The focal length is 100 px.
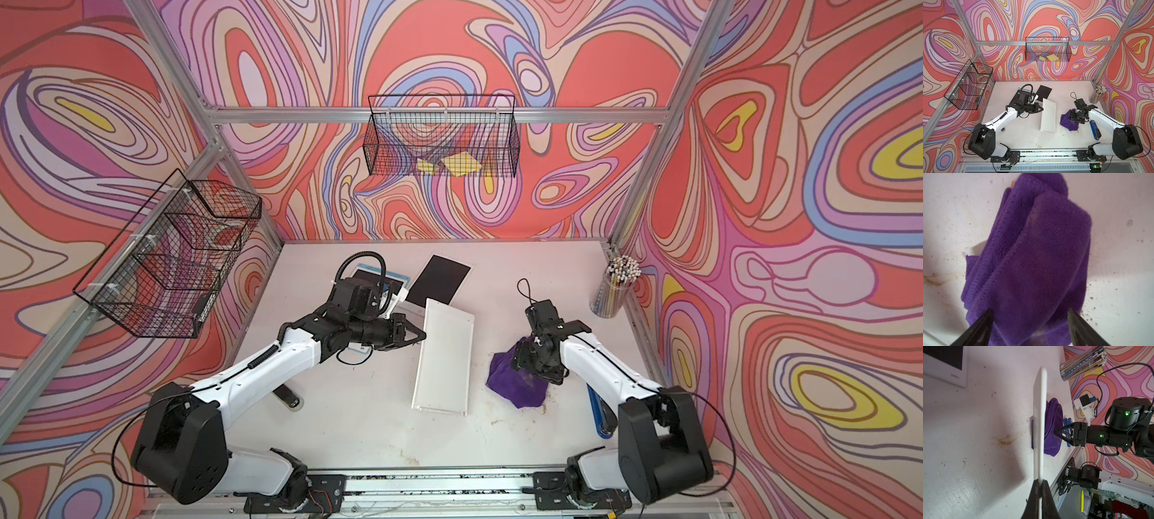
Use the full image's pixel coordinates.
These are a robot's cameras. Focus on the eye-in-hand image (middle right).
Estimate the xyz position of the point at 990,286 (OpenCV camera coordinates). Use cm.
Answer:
(-4.6, 2.4, 8.8)

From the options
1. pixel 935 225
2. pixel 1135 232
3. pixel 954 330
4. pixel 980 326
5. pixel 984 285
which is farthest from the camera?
pixel 954 330

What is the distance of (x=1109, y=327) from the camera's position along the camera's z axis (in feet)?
0.49

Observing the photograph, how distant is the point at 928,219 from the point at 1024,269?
17.3 centimetres

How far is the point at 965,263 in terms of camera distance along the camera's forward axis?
14.6 centimetres

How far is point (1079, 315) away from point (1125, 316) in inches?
4.37

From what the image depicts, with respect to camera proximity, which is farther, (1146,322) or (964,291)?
(1146,322)

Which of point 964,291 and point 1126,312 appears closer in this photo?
point 964,291

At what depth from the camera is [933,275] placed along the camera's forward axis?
16.2 centimetres

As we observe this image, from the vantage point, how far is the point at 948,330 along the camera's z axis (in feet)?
0.65

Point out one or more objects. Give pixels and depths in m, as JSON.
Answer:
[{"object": "crumpled purple cloth", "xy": [1032, 248], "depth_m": 0.085}]

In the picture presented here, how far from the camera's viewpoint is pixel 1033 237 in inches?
3.28

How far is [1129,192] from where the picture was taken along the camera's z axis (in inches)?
4.10

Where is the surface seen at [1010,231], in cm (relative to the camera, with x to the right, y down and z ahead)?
(-2.6, -2.5, 8.8)

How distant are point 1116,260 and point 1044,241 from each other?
0.326 feet

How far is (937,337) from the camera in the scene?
0.21 metres

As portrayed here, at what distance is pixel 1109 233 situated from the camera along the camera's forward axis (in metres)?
0.12

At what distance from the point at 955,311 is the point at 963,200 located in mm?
190
